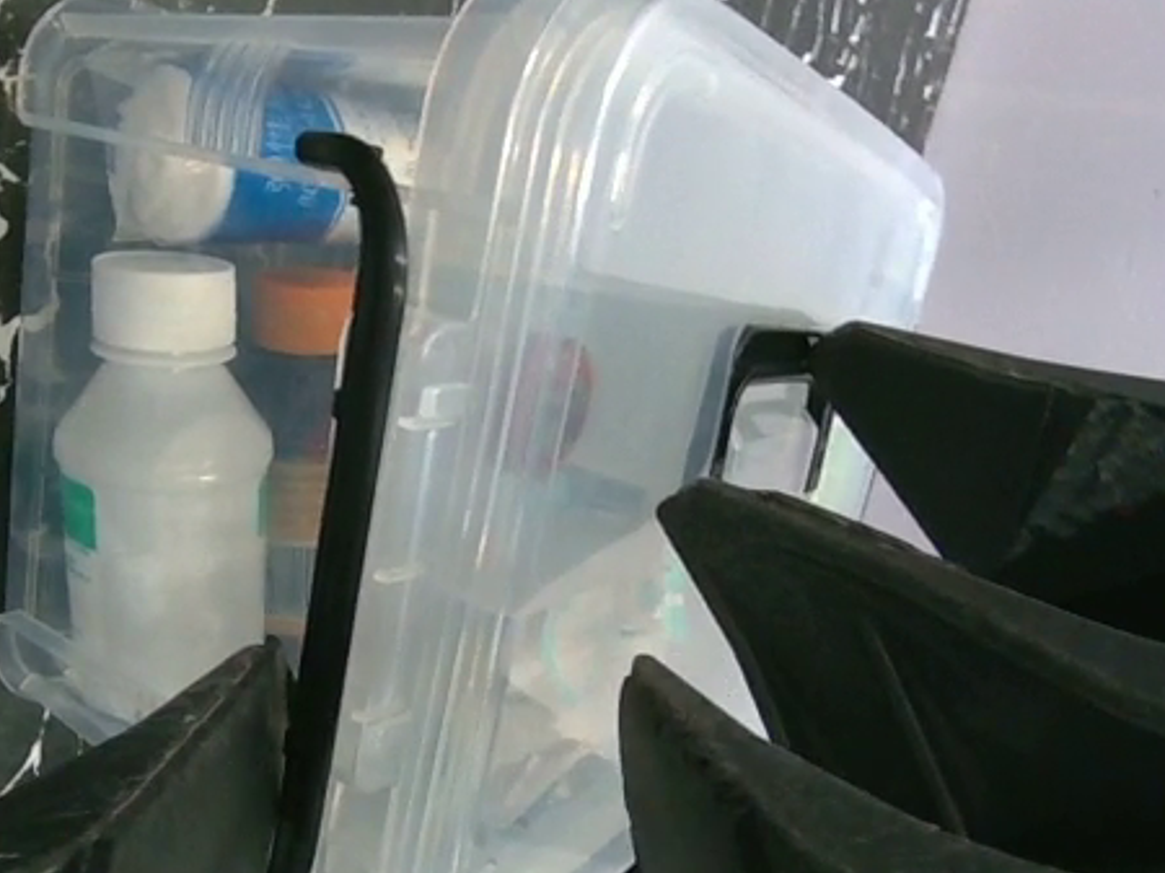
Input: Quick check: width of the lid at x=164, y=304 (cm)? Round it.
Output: Looks like 3 centimeters.
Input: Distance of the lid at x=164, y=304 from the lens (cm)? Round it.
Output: About 20 centimeters from the camera.
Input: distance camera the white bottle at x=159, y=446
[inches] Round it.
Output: The depth is 8 inches.
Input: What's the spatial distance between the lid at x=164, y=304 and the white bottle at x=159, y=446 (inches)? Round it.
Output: approx 1 inch
